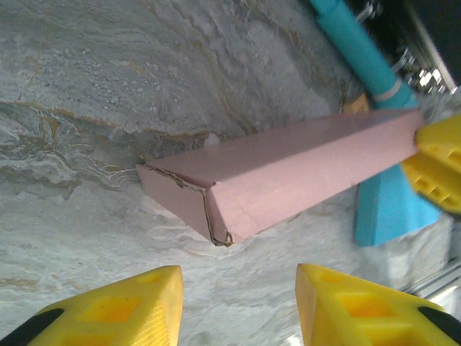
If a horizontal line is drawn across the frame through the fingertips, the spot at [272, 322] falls below it.
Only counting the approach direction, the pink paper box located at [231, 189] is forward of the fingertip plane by 49 millimetres.
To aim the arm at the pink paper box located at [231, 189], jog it 3 millimetres left and 7 millimetres up.
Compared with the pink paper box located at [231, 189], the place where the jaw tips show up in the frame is lower.
